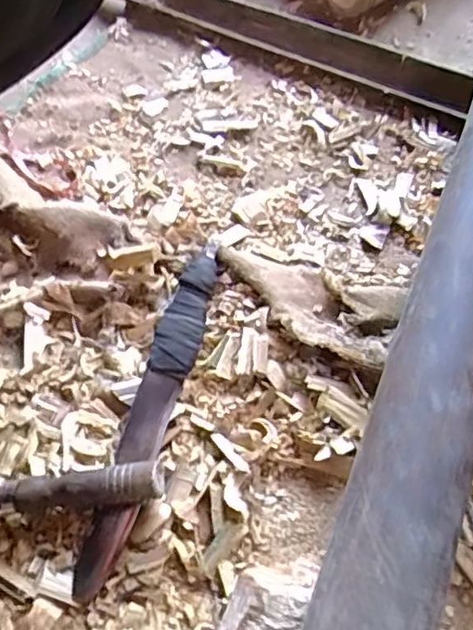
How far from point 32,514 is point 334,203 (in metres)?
0.352

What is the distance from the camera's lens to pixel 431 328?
37.1 centimetres

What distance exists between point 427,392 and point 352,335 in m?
0.144

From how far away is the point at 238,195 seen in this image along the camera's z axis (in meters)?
0.566

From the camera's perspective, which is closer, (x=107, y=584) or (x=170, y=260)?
(x=107, y=584)

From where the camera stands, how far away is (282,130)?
598 mm

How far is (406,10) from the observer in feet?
2.157

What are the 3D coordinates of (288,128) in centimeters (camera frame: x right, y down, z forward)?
(5.2, -18.7, 59.9)

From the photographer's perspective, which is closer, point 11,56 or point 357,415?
point 11,56

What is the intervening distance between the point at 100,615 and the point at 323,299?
277mm

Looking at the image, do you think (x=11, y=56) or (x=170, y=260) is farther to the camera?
(x=170, y=260)

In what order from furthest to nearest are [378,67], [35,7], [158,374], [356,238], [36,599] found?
1. [378,67]
2. [356,238]
3. [158,374]
4. [36,599]
5. [35,7]

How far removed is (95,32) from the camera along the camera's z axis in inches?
26.51

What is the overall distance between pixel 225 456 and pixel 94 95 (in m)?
0.397

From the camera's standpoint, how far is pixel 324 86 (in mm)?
616

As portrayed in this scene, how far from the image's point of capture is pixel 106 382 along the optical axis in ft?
1.591

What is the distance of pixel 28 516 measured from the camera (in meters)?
0.444

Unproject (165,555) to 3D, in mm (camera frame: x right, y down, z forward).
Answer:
(-47, 162, 434)

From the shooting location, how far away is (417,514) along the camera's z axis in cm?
32.2

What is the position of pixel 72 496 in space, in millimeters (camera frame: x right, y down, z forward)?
(-110, 120, 429)

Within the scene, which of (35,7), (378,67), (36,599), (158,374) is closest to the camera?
(35,7)

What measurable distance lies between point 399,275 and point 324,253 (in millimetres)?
67

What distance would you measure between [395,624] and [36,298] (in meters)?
0.357
